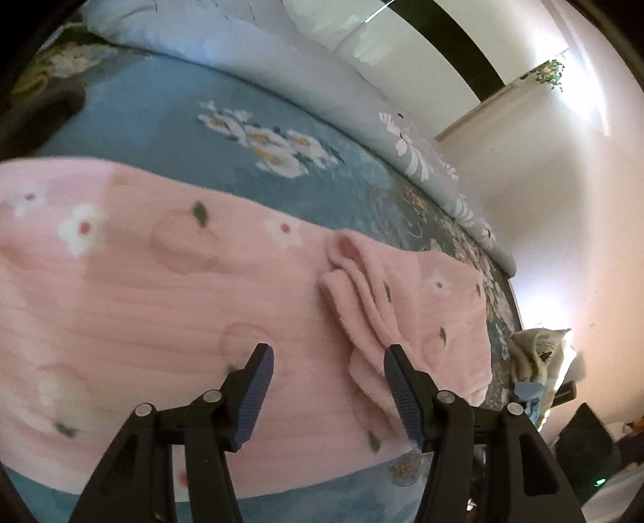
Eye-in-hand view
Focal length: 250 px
Tell me if the spot at x=481, y=159 is beyond 100cm from the camera.
Yes
I want to know how far the spot at x=287, y=145 is from the camera. (Unit: centimetres)
Close to 30.9cm.
In this picture, how far from the camera is the spot at x=314, y=391? (Unit: centimetres)
It's about 14.9cm away.
How far are the spot at x=287, y=145 and the spot at x=314, y=391 from each other? (Unit: centimetres)
Straight line: 31.1cm.
